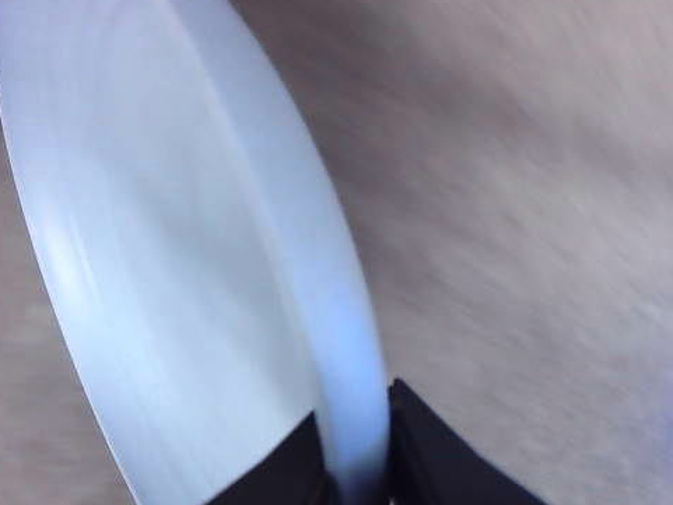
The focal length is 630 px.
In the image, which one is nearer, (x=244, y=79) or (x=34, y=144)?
(x=244, y=79)

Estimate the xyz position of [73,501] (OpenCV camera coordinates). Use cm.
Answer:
(-13.8, 13.2, 34.1)

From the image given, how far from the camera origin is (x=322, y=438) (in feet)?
0.30

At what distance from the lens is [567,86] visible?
8.34 inches

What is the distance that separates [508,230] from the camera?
22.2cm

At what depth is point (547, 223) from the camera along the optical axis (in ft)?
0.71

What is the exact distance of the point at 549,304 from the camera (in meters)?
0.22

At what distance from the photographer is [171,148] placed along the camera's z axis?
16.4cm

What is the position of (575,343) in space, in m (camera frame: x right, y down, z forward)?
(0.083, 0.032, 0.216)

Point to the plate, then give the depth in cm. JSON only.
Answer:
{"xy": [181, 245], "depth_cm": 18.3}

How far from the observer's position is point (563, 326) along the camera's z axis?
0.22 meters

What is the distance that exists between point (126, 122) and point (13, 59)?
4.9cm

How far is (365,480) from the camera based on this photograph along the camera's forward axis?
9.9cm

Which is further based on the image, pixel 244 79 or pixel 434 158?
pixel 434 158

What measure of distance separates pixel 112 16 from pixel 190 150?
0.04 m

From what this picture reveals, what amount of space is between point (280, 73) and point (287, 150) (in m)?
0.17

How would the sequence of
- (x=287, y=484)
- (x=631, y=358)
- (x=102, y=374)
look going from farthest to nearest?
(x=102, y=374), (x=631, y=358), (x=287, y=484)

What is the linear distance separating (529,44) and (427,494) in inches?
6.87
